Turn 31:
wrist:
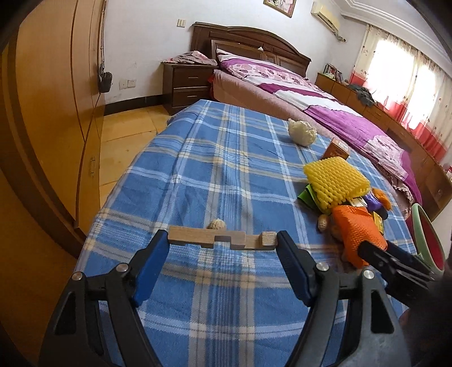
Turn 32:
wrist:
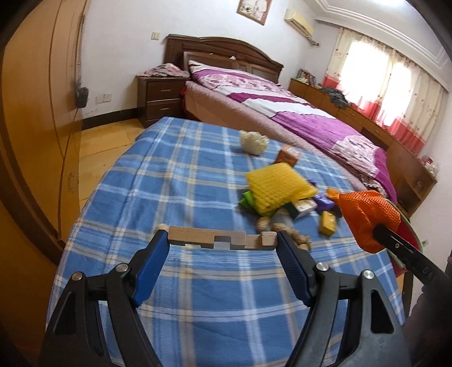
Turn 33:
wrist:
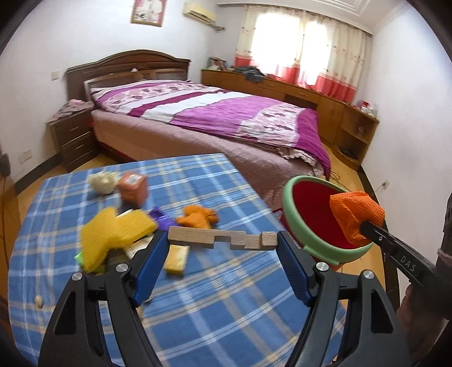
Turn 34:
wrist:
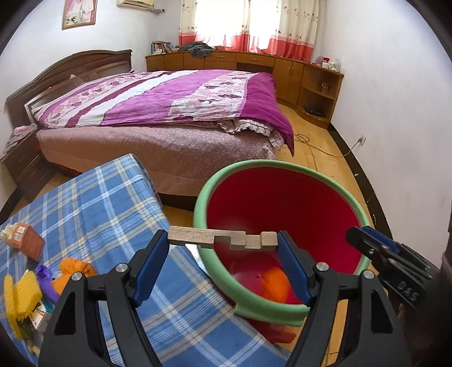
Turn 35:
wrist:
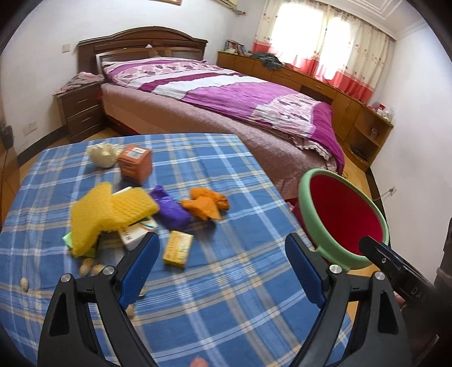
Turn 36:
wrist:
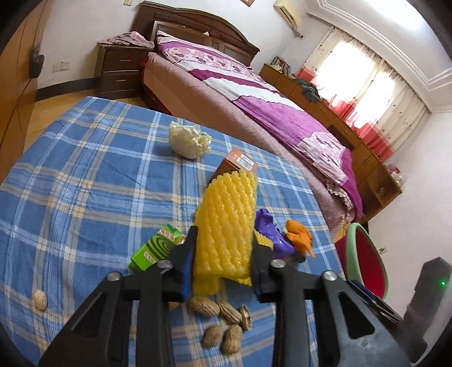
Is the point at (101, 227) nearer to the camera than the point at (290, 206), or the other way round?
point at (101, 227)

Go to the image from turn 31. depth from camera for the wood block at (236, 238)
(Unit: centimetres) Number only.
11.1

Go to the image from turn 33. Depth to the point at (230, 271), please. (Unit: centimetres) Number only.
23.1

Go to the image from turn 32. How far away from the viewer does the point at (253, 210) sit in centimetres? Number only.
25.1

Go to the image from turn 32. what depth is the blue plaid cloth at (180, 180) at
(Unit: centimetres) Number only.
26.9

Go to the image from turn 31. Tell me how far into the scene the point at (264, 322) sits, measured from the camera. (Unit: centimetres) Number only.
10.9

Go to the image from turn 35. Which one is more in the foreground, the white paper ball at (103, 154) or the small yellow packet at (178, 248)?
small yellow packet

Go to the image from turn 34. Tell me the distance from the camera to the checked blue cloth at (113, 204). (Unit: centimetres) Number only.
24.0

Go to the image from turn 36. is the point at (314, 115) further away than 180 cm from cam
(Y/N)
Y

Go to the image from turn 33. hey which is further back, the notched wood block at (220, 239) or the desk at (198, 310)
desk

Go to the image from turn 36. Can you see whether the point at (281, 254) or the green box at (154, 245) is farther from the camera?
point at (281, 254)

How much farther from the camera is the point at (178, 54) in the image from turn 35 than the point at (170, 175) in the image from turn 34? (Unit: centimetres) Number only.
120.7

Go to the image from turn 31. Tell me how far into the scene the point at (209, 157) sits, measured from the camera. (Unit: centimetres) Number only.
23.7

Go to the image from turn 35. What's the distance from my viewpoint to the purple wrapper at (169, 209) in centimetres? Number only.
22.3

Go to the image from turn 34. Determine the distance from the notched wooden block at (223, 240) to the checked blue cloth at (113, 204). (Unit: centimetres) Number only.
21.9

